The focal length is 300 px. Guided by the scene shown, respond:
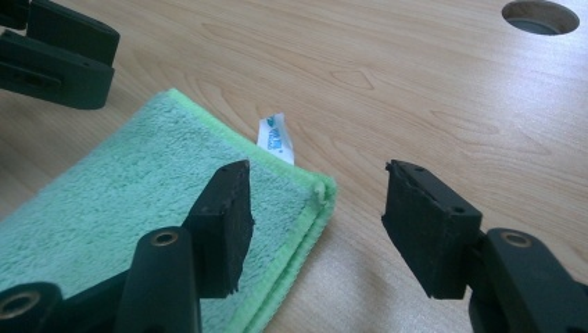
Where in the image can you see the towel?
[139,188]

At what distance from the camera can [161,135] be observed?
0.157m

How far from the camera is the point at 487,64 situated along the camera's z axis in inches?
7.66

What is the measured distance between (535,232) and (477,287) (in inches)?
3.58

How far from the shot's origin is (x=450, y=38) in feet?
0.699

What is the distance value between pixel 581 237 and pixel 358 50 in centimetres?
16.1

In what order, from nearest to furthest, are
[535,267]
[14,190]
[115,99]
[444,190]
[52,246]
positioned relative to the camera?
[535,267] → [444,190] → [52,246] → [14,190] → [115,99]

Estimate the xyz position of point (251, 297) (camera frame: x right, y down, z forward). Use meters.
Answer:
(-0.016, 0.051, 0.118)

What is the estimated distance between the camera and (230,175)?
86 millimetres

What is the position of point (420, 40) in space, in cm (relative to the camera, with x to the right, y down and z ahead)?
(9.2, -9.0, 21.4)

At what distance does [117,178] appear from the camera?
15.0cm

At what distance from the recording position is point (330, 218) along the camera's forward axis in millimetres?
142

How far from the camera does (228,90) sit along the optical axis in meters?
0.199

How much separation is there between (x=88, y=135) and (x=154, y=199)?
0.082 m

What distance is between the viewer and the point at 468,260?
7.1cm

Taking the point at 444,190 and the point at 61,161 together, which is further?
the point at 61,161

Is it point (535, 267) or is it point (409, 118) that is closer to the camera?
point (535, 267)

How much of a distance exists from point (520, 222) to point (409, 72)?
0.358ft
